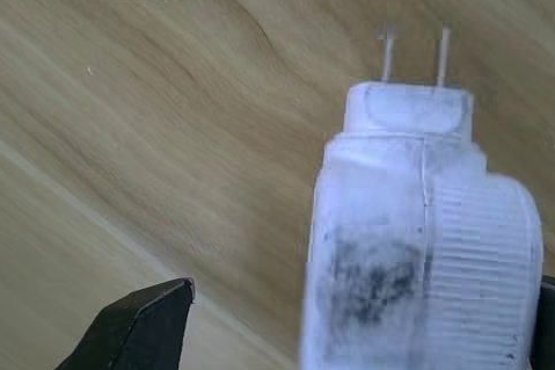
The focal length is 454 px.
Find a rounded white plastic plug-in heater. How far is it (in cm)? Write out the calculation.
Pixel: (411, 301)
Edges: (312, 214), (541, 233)
Size in the image = sqrt((541 - 312)**2 + (233 - 214)**2) = 230 px
Physical size ~ 4.6 cm
Depth = focal length * physical size / size in the image = 454 * 4.6 / 230 = 9.1 cm
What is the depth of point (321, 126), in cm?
13.2
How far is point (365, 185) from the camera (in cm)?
9.1
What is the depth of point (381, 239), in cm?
8.8
